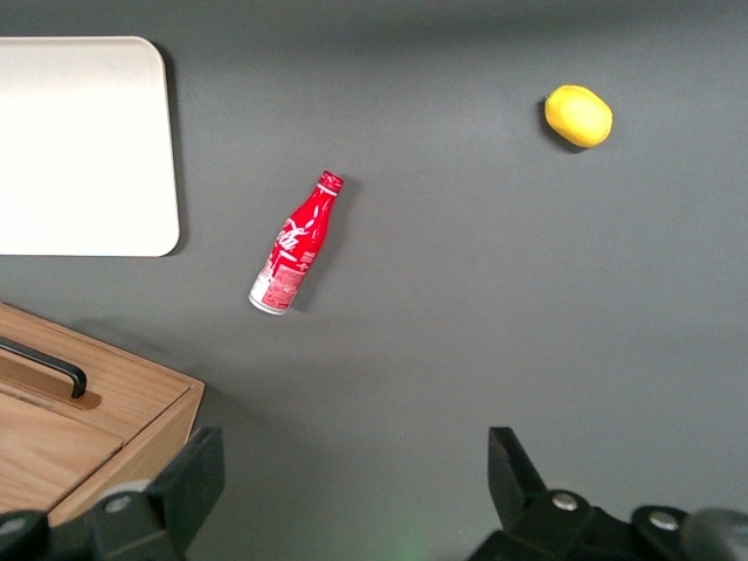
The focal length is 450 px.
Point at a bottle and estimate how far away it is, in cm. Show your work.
Pixel: (299, 240)
Edge pixels: (264, 311), (332, 174)
Span in pixels = sqrt((332 - 264)^2 + (311 - 174)^2) = 153 px
Real span: about 18.8 cm
Depth = focal length * real span / span in pixels = 450 * 18.8 / 153 = 55.3 cm
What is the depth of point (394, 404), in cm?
62.9
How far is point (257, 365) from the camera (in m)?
0.63
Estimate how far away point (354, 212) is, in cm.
57.9
